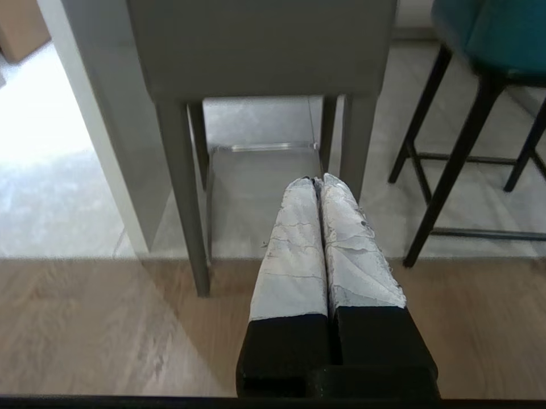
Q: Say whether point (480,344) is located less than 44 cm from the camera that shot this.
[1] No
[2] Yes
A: [1]
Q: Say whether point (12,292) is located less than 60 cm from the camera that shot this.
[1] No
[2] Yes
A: [1]
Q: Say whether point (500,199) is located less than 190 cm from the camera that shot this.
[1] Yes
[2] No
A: [1]
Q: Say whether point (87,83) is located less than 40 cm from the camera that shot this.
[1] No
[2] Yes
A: [1]
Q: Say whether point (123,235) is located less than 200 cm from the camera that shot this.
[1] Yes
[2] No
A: [1]
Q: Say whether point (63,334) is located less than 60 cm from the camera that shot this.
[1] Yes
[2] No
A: [2]
